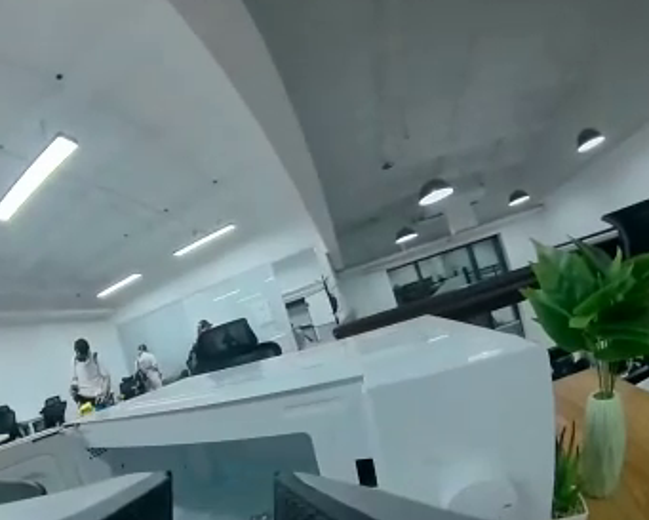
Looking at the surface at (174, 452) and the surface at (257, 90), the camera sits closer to the surface at (174, 452).
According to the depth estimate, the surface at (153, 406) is 199 mm from the camera.
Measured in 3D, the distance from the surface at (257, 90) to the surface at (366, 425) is 1607 mm.
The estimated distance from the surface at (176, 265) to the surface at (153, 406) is 5567 mm.
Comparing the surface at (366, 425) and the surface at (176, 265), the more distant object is the surface at (176, 265).
